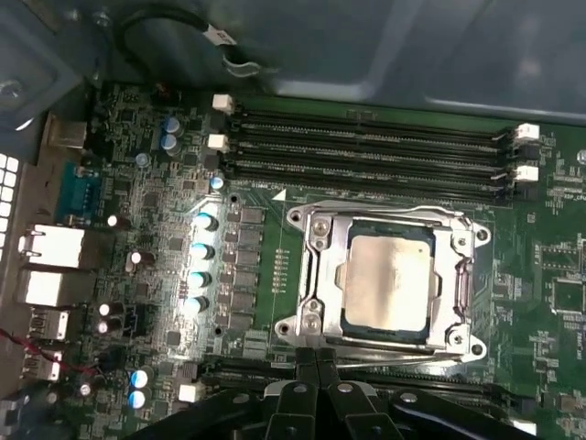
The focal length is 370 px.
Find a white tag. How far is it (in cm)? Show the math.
Location: (218, 37)
Endpoints: (207, 29), (229, 44)
Size in the image = sqrt((229 - 207)^2 + (44 - 29)^2) = 27 px
Actual size ≈ 1.1 cm
Distance from the camera = focal length * actual size / size in the image = 370 * 1.1 / 27 = 15.1 cm
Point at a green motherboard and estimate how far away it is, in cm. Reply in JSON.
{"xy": [527, 309], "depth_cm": 17.8}
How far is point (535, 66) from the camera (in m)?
0.148
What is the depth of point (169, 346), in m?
0.177
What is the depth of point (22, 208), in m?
0.153
